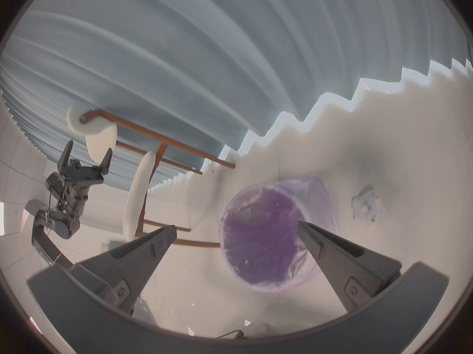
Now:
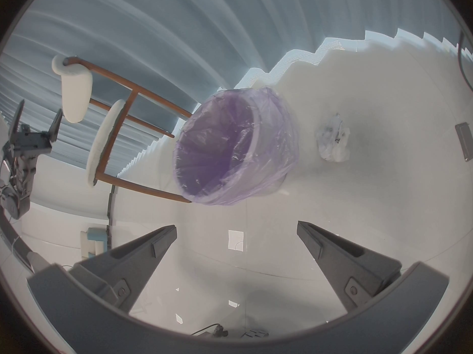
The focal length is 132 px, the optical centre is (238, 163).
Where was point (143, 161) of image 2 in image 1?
[169, 190]
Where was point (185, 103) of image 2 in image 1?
[213, 147]
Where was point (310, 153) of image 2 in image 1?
[345, 221]
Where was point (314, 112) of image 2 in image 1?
[351, 177]
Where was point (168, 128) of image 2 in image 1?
[196, 165]
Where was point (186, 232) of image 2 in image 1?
[220, 278]
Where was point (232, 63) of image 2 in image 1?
[263, 110]
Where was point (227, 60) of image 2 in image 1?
[258, 107]
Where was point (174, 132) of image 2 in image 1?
[202, 169]
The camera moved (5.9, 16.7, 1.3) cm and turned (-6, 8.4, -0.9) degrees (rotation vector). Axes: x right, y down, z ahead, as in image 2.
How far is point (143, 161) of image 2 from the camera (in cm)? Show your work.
Match in image 1: (169, 190)
Lens distortion: too large to triangulate
Estimated depth ≈ 124.8 cm
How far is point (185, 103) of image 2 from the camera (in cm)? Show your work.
Match in image 1: (213, 147)
Lens distortion: too large to triangulate
Estimated depth ≈ 66.3 cm
